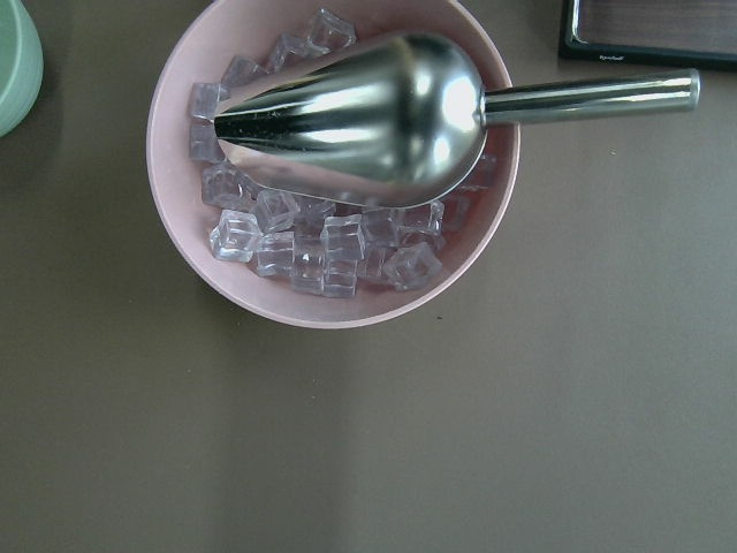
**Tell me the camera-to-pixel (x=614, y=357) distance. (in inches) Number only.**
14.2

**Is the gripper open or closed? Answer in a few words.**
No gripper is visible.

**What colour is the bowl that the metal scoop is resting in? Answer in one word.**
Pink

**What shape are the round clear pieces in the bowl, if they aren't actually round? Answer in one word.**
Cubes

